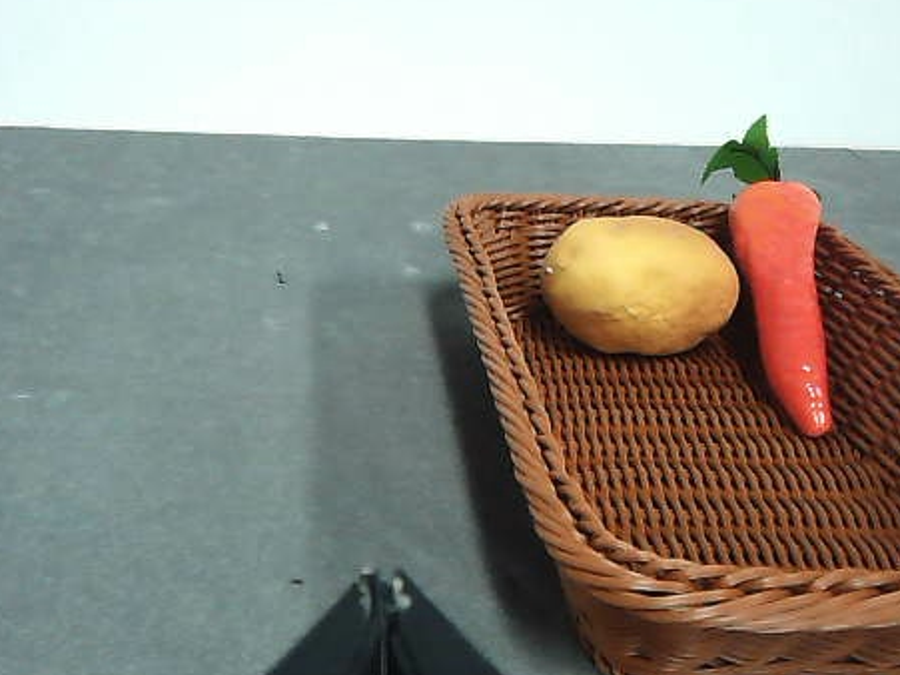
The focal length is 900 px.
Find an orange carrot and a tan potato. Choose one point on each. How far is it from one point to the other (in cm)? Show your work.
Orange carrot: at (775, 216), depth: about 41.9 cm
Tan potato: at (633, 286), depth: about 38.7 cm
Gap across the image: about 8.2 cm
Depth gap = 41.9 - 38.7 = 3.2 cm
Total distance = sqrt(gap across the image^2 + depth gap^2) = sqrt(8.2^2 + 3.2^2) = 8.8 cm
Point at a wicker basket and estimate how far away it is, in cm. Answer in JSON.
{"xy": [891, 556], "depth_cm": 31.8}
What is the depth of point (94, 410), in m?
0.372
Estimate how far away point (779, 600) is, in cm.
22.5
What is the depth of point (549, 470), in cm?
27.6
